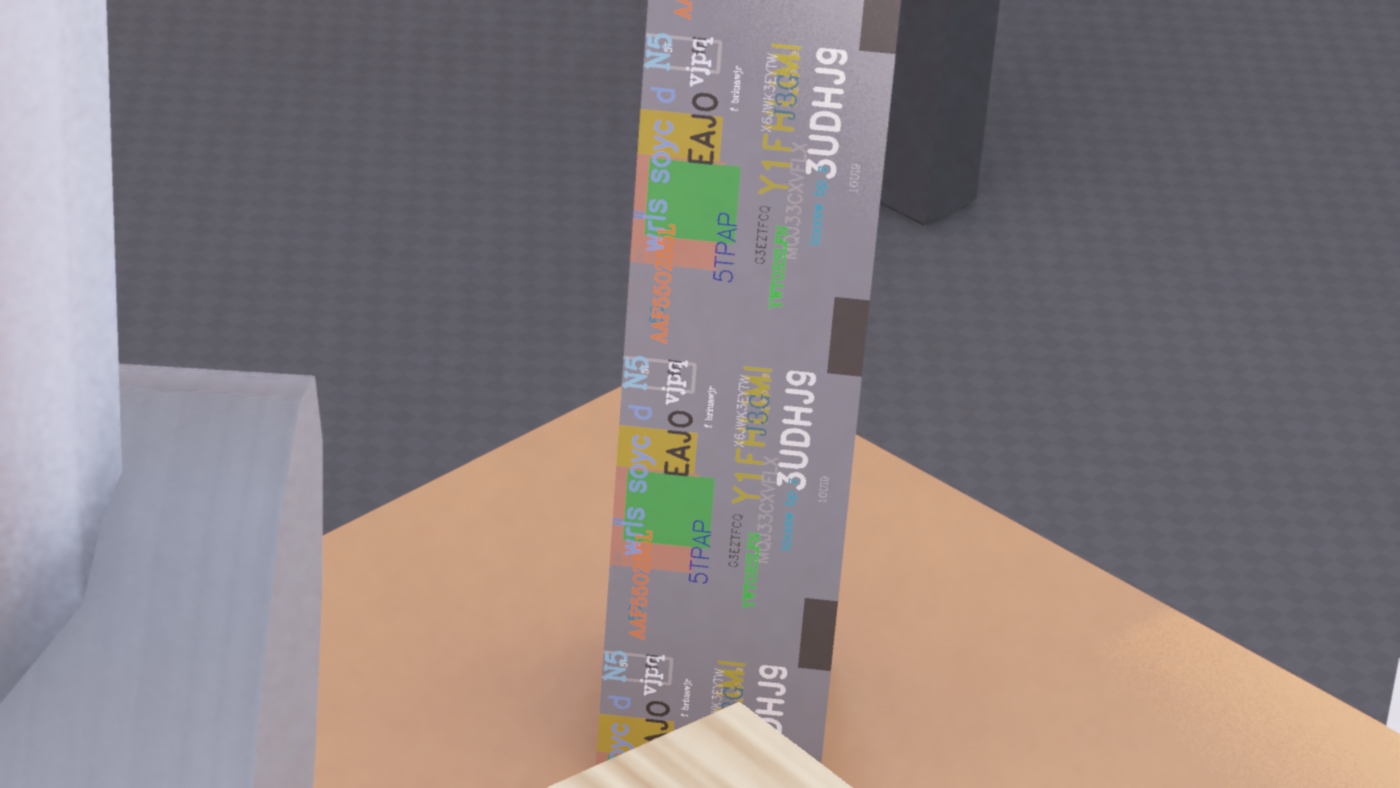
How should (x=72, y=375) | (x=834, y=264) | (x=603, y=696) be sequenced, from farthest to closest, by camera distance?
(x=603, y=696) > (x=834, y=264) > (x=72, y=375)

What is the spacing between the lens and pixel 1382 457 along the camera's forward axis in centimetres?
221.9

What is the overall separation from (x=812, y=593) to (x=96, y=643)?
317 mm

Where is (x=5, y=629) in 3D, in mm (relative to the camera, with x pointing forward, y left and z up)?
(410, 68, -23)

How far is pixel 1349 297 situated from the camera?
2359 mm

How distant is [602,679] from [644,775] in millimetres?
77

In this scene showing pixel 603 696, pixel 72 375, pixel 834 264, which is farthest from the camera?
pixel 603 696

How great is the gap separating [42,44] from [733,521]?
1.168ft

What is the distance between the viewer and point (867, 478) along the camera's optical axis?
0.84 m

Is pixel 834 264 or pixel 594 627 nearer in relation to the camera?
pixel 834 264

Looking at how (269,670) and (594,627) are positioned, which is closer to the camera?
(269,670)

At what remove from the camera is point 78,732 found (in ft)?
1.36

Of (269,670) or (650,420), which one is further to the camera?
(650,420)

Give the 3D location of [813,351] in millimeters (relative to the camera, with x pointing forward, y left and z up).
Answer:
(701, -19, 7)

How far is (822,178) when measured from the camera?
68.3 cm

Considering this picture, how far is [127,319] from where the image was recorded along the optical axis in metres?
2.25

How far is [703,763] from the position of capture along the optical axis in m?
0.67

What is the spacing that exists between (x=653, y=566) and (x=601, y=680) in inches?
2.14

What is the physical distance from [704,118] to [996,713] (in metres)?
0.15

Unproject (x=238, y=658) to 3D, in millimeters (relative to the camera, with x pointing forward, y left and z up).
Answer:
(420, 46, -26)

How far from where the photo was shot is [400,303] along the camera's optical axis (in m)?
2.28

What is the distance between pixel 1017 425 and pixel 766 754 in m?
1.56

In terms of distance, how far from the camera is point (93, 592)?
0.42m
